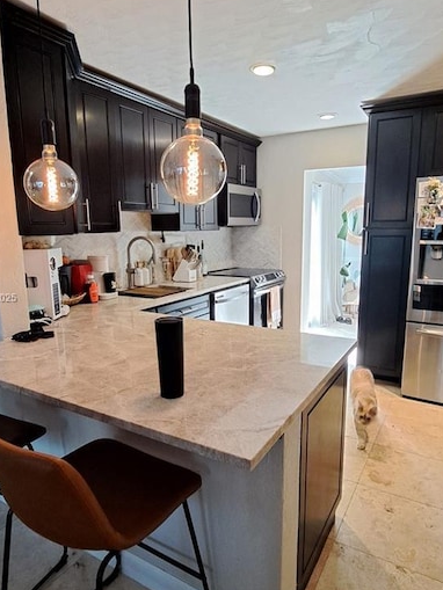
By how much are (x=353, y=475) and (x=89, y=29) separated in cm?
293

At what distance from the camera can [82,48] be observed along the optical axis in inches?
91.1

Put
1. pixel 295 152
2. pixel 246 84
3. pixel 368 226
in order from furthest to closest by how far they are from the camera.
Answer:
pixel 295 152 → pixel 368 226 → pixel 246 84

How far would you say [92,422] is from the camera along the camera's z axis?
167cm

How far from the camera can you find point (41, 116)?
2.12m

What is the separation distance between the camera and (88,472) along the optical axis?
1299 mm

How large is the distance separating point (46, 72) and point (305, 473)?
2337 millimetres

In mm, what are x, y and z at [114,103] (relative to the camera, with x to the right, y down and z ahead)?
(-785, -1409, 2891)

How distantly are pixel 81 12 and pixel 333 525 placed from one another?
2835 millimetres

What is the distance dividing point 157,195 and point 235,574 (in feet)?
9.11

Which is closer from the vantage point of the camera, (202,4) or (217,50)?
(202,4)

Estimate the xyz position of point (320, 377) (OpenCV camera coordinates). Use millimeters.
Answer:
(362, 300, 1379)

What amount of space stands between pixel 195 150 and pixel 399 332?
2724mm

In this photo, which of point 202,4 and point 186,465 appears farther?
point 202,4

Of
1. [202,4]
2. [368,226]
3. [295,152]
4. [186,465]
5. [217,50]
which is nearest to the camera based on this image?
[186,465]

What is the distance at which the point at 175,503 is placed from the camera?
3.73 feet

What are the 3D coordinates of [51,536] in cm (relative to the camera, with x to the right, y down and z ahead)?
(-45, 64, 103)

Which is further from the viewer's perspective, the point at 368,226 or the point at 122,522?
the point at 368,226

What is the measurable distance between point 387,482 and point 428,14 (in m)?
2.53

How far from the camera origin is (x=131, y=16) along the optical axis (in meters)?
1.96

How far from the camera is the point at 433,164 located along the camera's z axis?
3075mm

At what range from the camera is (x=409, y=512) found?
1.98 metres

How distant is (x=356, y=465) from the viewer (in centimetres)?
239
